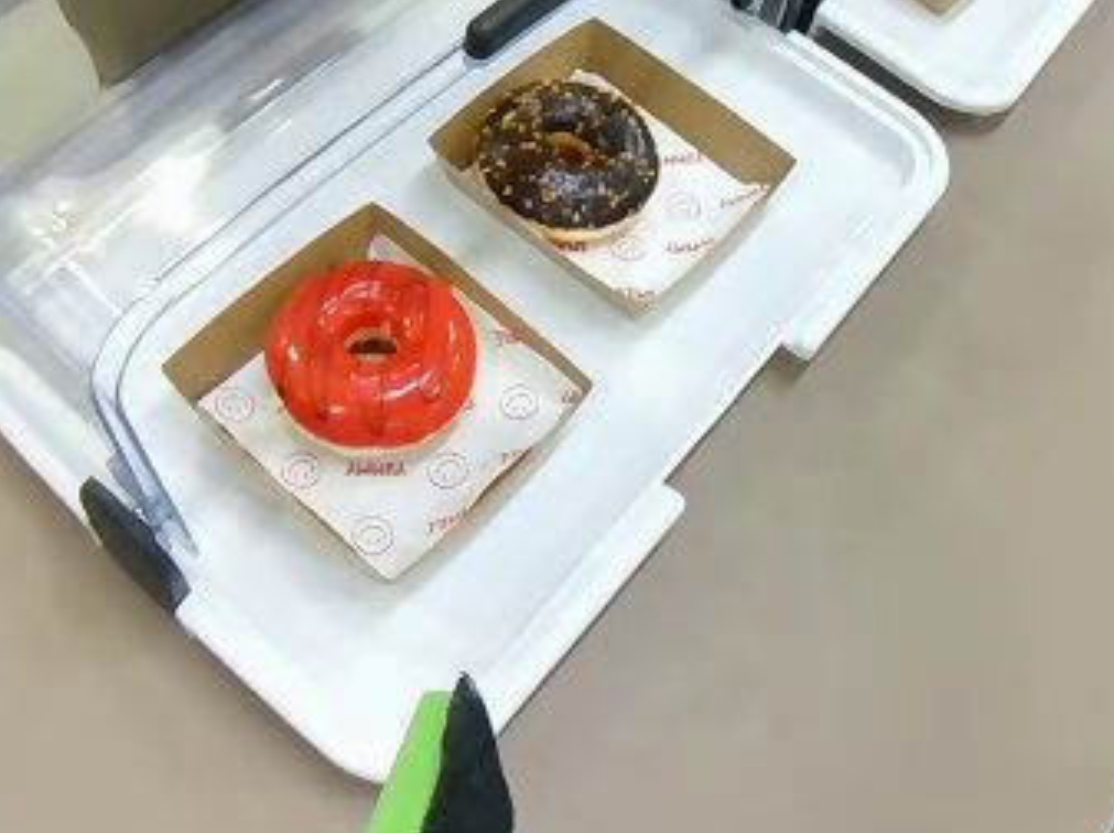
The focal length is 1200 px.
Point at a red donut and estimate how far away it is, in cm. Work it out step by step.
Position in the image: (371, 348)
Endpoints: (266, 355), (474, 355)
Apparent size = 474 - 266 = 208 px
Actual size ≈ 9.1 cm
Distance from the camera = focal length * actual size / apparent size = 1200 * 9.1 / 208 = 52.5 cm
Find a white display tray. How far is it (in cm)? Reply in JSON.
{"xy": [335, 646], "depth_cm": 45.9}
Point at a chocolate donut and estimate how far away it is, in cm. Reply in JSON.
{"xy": [563, 153], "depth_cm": 59.2}
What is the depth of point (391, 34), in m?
0.401
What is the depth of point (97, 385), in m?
0.336
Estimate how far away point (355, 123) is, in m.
0.382
